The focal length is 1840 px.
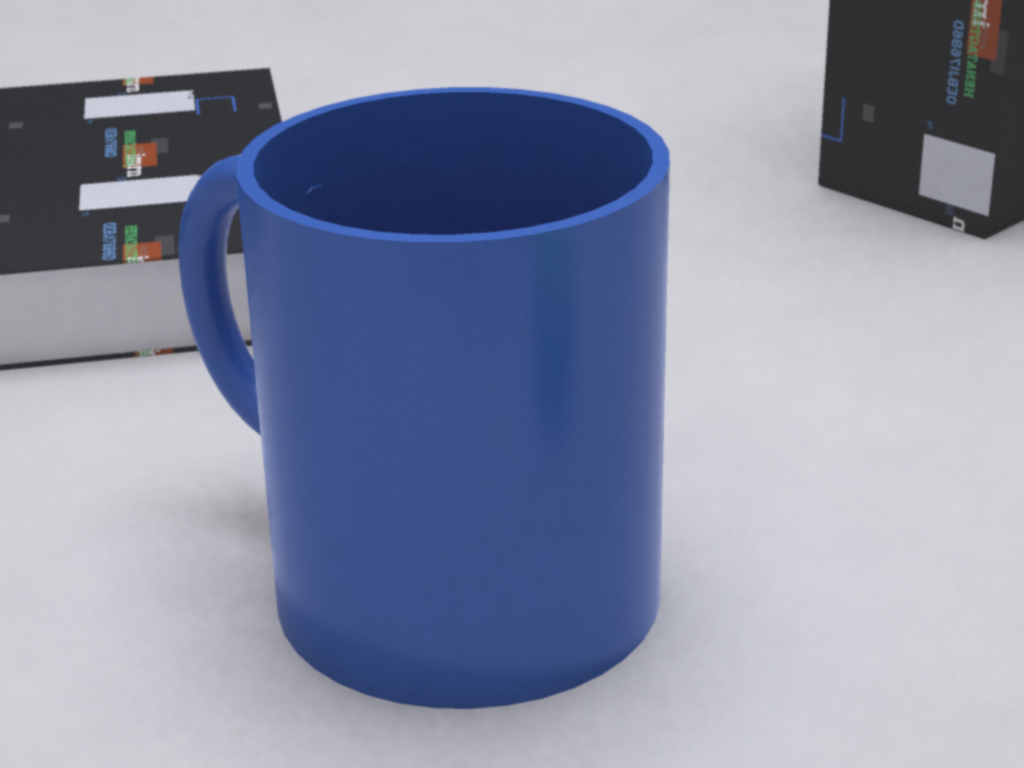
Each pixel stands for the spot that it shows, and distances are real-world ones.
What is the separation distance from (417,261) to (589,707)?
0.09 m

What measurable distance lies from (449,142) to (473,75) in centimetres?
30.6

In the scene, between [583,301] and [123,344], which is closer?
[583,301]

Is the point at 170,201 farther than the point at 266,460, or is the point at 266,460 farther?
the point at 170,201

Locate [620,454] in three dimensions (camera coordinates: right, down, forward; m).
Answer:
(0.019, 0.013, 0.329)

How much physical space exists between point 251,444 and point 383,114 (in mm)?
102

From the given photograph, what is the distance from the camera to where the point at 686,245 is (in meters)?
0.53

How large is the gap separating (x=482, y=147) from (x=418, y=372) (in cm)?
7.5

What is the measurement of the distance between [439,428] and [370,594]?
0.04 meters

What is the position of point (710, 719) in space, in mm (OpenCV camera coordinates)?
(36, 61, 335)

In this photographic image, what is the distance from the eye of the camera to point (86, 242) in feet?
1.53

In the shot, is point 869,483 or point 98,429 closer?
point 869,483

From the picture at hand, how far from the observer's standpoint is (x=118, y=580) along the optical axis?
0.38 meters

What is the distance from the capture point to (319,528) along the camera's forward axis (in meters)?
0.33

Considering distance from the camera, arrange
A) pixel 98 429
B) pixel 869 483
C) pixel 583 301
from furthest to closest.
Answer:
pixel 98 429 → pixel 869 483 → pixel 583 301

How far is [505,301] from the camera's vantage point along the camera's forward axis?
0.30m

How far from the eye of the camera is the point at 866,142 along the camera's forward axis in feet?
1.78

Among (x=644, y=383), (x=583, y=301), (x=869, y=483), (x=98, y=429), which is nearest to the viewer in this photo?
(x=583, y=301)

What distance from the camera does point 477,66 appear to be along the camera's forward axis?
0.67m

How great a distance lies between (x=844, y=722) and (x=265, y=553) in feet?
0.41

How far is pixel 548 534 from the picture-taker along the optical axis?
0.33 m

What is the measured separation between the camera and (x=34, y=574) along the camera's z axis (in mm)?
381

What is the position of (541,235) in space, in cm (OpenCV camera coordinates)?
(0.5, -2.4, 29.8)
